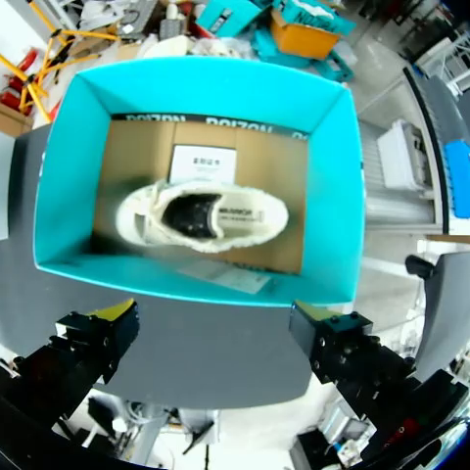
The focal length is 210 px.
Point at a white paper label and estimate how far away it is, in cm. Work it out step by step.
Position in the image: (194, 162)
Edges: (171, 164), (235, 164)
Span in pixels = 235 - 171 = 64 px
Real span ≈ 10.9 cm
Distance = focal length × real span / span in pixels = 210 × 10.9 / 64 = 35.8 cm
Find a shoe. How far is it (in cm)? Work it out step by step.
Position in the image: (203, 215)
Edges: (201, 181), (201, 252)
Span in pixels = 252 - 181 = 71 px
Real span ≈ 8.9 cm
Distance = focal length × real span / span in pixels = 210 × 8.9 / 71 = 26.3 cm
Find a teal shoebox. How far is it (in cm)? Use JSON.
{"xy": [105, 92], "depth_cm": 24.8}
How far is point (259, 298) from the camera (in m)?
0.200
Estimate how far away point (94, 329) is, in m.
0.067
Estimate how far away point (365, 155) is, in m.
1.039
